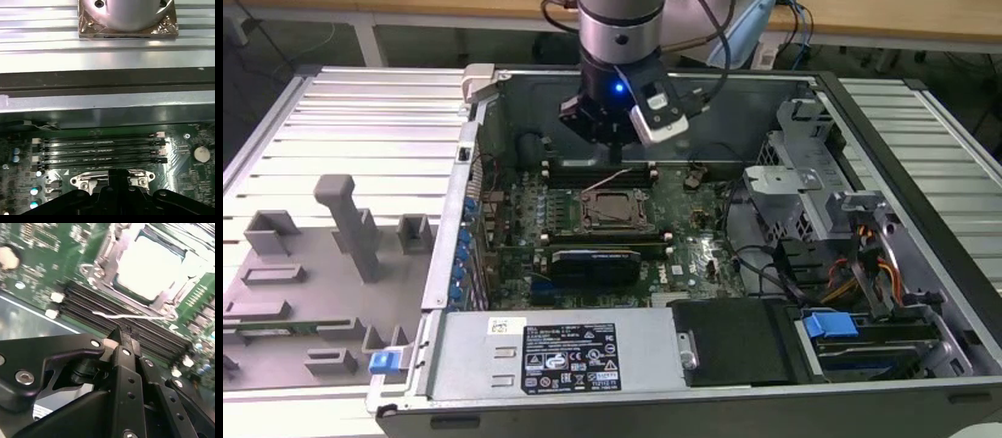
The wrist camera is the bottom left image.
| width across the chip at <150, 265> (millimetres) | 47 |
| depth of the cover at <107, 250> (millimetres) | 168 |
